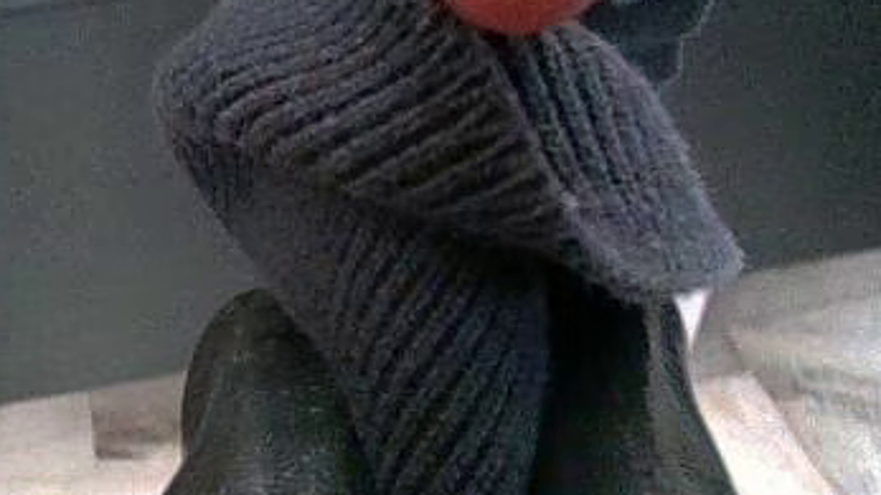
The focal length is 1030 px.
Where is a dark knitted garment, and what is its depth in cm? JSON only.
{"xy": [404, 166], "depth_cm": 6.1}
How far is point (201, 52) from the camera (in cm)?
7.1
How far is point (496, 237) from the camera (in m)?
0.062
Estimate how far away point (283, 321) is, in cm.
7.3
